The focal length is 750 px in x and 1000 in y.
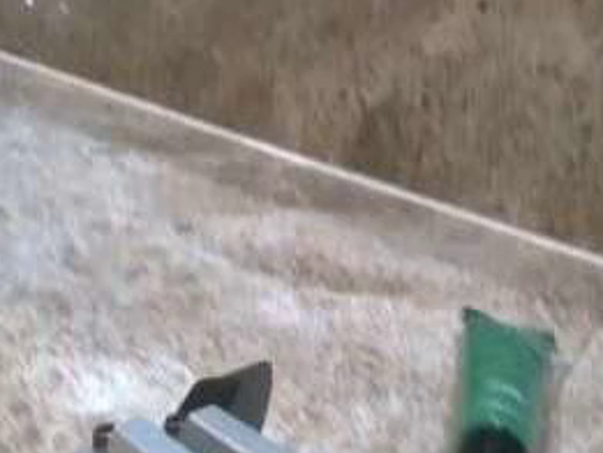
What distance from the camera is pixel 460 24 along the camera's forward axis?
0.366 metres

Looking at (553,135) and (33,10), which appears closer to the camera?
(553,135)

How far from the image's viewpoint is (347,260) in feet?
1.132

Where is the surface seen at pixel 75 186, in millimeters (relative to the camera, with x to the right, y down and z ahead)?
(-109, -16, 390)

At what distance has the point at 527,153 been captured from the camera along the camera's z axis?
36.3 centimetres

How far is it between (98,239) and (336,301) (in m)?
0.110

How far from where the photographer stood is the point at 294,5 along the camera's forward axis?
413mm

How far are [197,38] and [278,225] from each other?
127 mm

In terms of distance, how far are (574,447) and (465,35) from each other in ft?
0.562

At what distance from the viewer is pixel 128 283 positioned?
320mm

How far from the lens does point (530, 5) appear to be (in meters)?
0.346

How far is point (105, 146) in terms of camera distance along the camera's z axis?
16.96 inches

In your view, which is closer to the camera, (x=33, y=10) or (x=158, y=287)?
(x=158, y=287)

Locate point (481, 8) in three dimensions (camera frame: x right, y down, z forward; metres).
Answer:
(0.089, -0.081, 0.359)

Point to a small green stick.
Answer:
[502,384]

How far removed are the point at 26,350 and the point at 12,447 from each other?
1.73 inches

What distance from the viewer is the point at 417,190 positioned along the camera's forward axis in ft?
1.311

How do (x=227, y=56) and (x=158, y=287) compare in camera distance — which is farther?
(x=227, y=56)
